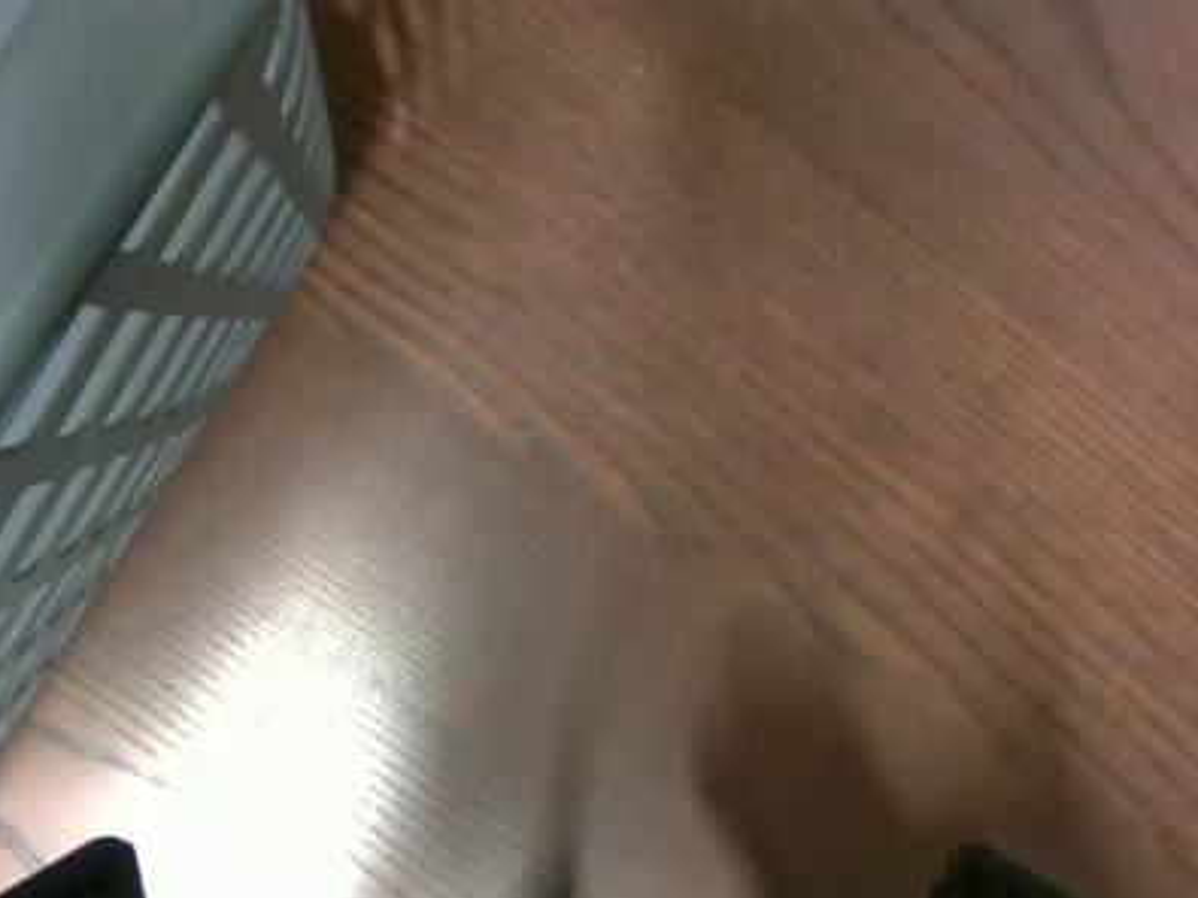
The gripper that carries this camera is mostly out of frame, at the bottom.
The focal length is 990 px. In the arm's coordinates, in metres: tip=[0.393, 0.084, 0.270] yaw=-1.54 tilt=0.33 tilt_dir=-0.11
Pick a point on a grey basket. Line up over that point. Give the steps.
Grey basket: pixel (31, 313)
Going straight down, the gripper lands at: (490, 537)
Offset right in the image ~ -0.055 m
Offset up in the image ~ 0.057 m
Image right, in the arm's axes = (cos(yaw), sin(yaw)) = (cos(-1.54), sin(-1.54)) = (0.031, -1.000)
Image up, in the arm's axes = (-sin(yaw), cos(yaw)) = (1.000, 0.031)
Move = offset right * image right + offset up * image up = -0.055 * (0.031, -1.000) + 0.057 * (1.000, 0.031) = (0.055, 0.057) m
Target = tip + move = (0.393, 0.084) + (0.055, 0.057) = (0.448, 0.141) m
Distance to move = sqrt(0.055**2 + 0.057**2) = 0.079 m
Lined up already (within 0.02 m)? 0.079 >= 0.02, so no
